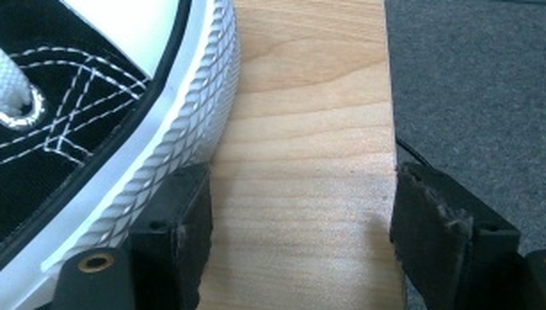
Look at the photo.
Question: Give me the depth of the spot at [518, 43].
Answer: Roughly 93.0 centimeters from the viewpoint.

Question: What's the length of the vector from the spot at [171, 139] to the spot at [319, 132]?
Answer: roughly 5.8 centimeters

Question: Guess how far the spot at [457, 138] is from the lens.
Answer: Roughly 78.6 centimeters from the viewpoint.

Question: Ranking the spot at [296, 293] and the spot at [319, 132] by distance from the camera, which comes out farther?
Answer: My answer is the spot at [319, 132].

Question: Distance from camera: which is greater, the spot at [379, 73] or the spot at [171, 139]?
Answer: It would be the spot at [379, 73].

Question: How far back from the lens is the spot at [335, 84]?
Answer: Depth: 14.4 centimeters.

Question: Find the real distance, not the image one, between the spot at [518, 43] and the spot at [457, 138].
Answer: Roughly 33.8 centimeters.

